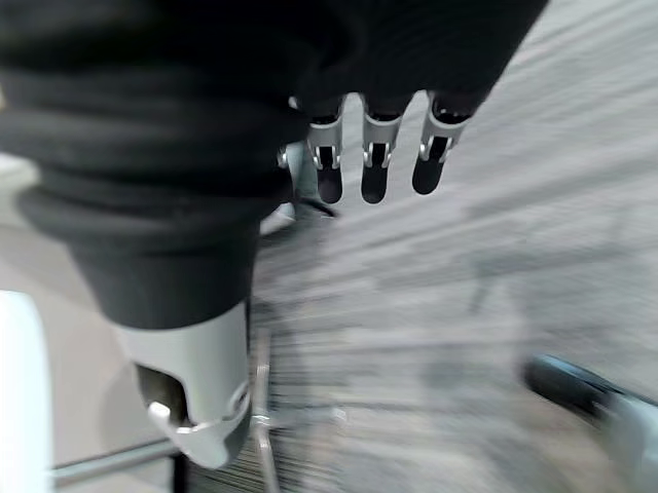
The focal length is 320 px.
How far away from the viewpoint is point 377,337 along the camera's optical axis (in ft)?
2.366

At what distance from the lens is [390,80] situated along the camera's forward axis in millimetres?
59

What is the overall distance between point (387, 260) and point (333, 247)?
155mm

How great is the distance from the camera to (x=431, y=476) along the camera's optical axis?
0.606m

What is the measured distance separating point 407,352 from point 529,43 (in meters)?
0.666

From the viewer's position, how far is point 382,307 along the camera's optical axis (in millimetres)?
726

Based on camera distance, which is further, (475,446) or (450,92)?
(475,446)

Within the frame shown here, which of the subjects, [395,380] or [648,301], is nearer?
[648,301]

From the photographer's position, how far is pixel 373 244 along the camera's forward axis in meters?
0.766

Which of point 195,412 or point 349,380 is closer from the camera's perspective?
point 195,412

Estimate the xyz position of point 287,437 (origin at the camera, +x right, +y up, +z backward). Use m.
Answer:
(-0.069, -0.451, -0.826)

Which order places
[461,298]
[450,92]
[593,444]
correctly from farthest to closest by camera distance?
[461,298]
[593,444]
[450,92]

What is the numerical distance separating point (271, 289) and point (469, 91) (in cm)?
89.6

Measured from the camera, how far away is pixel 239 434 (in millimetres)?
78

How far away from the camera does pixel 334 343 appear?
788mm

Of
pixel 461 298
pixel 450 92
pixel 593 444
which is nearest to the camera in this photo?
pixel 450 92

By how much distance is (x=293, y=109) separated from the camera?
53 mm

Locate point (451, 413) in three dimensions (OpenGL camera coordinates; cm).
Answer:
(25.5, -28.5, -60.3)

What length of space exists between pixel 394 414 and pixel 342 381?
13.6 cm

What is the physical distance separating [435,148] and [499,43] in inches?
3.77

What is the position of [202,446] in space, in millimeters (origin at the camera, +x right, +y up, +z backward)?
(-26, -43, -74)

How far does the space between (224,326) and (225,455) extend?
0.041 meters

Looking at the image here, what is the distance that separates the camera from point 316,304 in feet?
2.757
